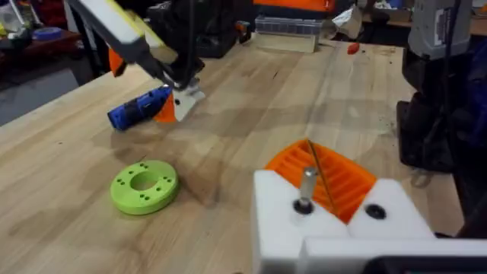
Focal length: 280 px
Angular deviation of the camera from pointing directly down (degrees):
54
